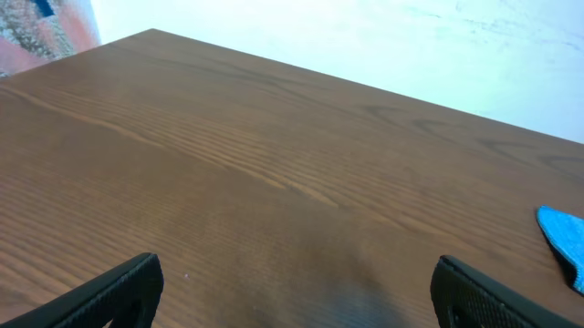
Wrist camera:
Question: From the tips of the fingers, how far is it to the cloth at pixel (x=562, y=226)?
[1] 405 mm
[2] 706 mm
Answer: [1] 405 mm

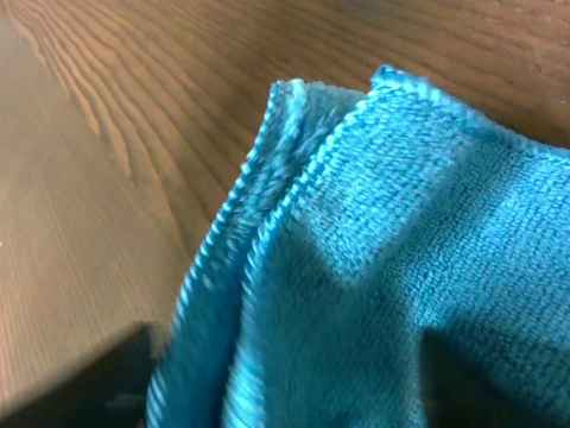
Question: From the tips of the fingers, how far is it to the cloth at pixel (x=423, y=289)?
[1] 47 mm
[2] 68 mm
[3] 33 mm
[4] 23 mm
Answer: [1] 47 mm

